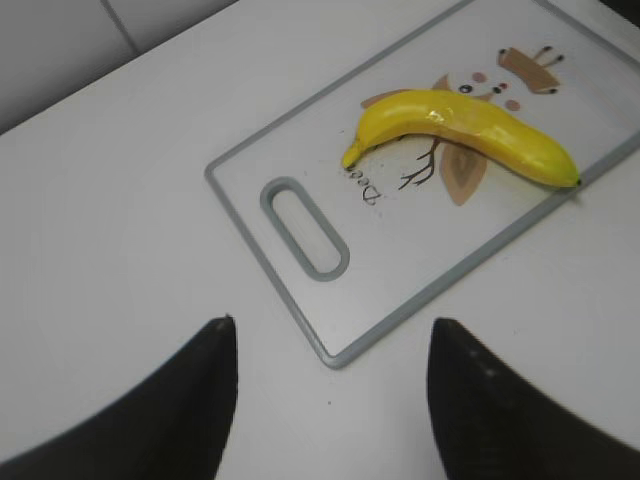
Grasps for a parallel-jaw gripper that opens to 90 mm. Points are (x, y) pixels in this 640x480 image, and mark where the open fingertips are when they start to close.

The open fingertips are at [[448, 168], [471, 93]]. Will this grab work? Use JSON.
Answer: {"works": true}

